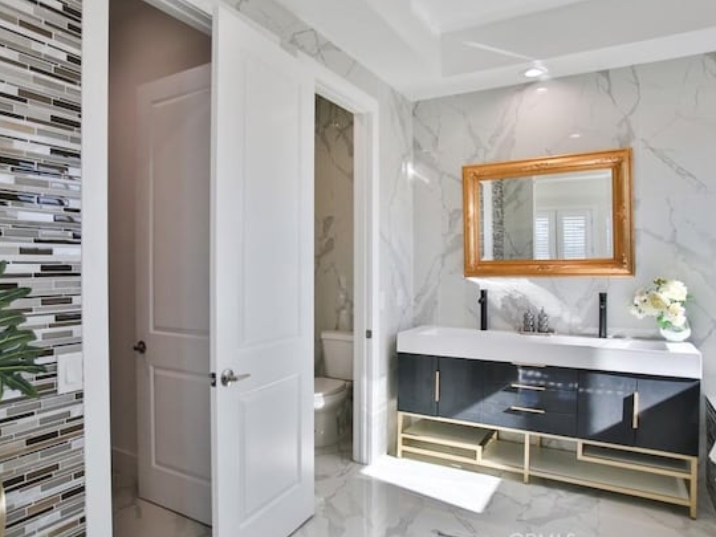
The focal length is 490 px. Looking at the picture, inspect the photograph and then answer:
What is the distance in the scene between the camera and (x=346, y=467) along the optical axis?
3197 millimetres

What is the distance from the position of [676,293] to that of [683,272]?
0.83ft

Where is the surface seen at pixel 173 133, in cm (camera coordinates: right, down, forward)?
(-93, -68, 246)

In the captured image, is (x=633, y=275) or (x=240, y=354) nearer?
(x=240, y=354)

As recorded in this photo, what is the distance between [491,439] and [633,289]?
131cm

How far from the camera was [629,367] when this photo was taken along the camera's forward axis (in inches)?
104

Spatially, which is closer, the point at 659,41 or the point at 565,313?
the point at 659,41

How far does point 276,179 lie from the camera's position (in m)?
2.24

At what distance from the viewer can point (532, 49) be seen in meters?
2.95

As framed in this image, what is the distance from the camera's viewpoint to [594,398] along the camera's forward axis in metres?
2.73

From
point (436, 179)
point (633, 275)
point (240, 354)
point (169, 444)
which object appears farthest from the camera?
point (436, 179)

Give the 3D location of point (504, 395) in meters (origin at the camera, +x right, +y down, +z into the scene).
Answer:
(0.88, 0.77, 2.96)

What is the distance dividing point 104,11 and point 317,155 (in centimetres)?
253

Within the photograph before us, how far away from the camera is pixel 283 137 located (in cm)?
229

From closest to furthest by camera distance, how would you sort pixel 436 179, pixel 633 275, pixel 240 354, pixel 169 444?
pixel 240 354 < pixel 169 444 < pixel 633 275 < pixel 436 179

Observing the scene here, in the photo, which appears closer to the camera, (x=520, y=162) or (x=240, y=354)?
(x=240, y=354)

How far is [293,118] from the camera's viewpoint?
7.77 ft

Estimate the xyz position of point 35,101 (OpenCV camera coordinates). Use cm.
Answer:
(-92, -47, 140)

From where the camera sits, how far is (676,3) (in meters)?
2.60

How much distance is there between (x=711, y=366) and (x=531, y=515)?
1385 millimetres

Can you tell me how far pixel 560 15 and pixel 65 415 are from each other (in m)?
3.14

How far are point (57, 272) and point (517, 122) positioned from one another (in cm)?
295

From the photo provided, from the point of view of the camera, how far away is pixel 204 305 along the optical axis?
2347mm
